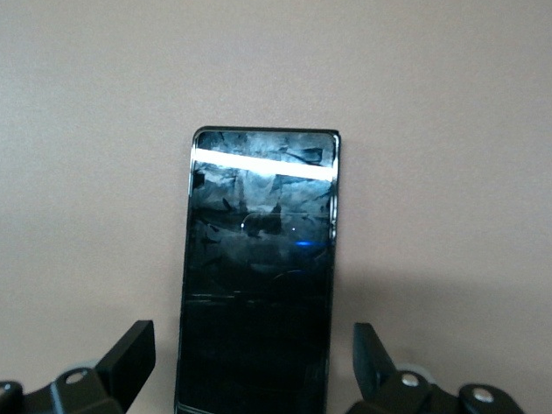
Input: Tell me how far it is between point (509,360) and the slab phone at (258,277).
Output: Roughly 12.6 cm.
Input: Find the distance between the slab phone at (258,277) and the camera.
Output: Roughly 16.1 cm.
Input: Guess how far point (334,384) is from the lens.
Output: Roughly 16.5 cm.
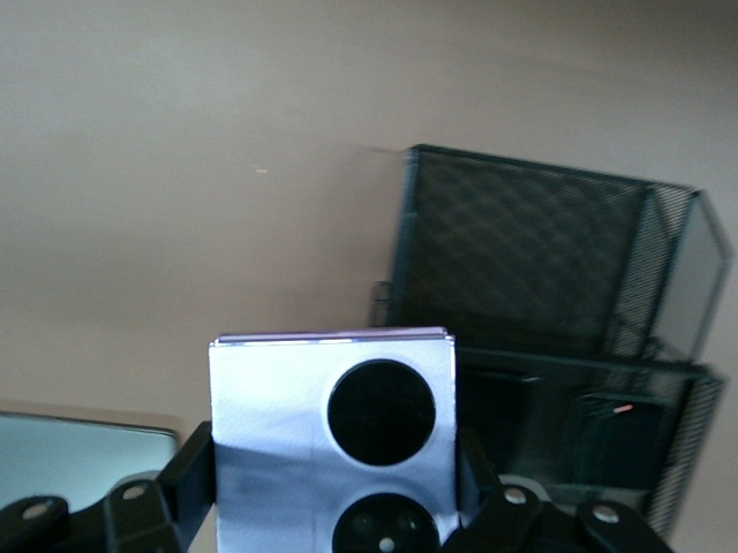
Input: Tell me how far it is between point (600,415) and the lilac-white flip phone at (287,449).
Output: Roughly 29.0 cm.
Input: Find the distance between point (701,394) and the camera.
Output: Roughly 33.9 cm.
Input: Guess how far point (537,531) is from the lens.
Output: Roughly 10.1 cm.
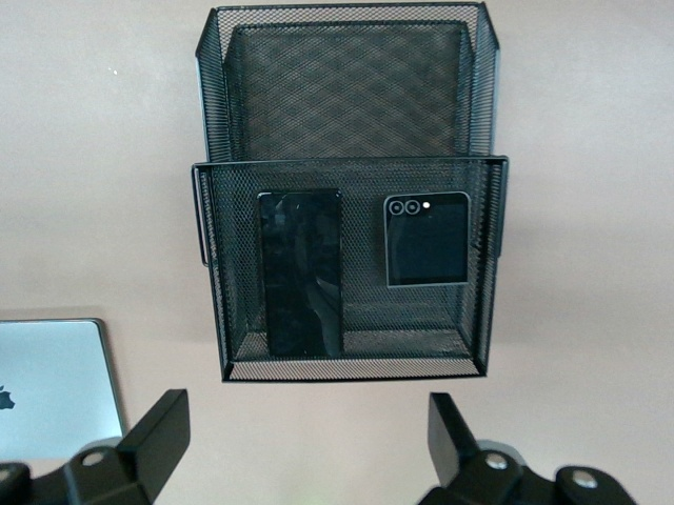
Input: Tell me how far it is between the flip phone at (428,239) and the basket at (349,164).
Output: Roughly 9.2 cm.
Input: Find the distance between the basket at (349,164) and the camera.
Output: Roughly 34.1 cm.
Input: Guess how far point (561,130) is from the lens.
Output: Roughly 45.6 cm.
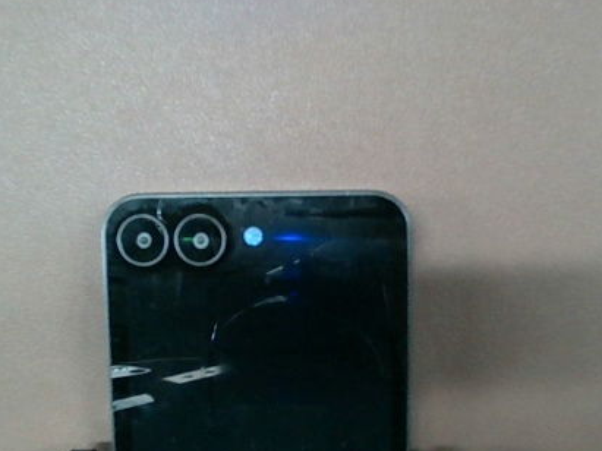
Input: Tell me how far it is between the phone at (259,363) and point (478,22).
Output: Roughly 10.0 cm.
Input: Find the distance between the phone at (259,363) and the camera.
Output: Roughly 13.7 cm.
Input: Guess how far point (454,28) is from the lens.
Output: Roughly 14.3 cm.
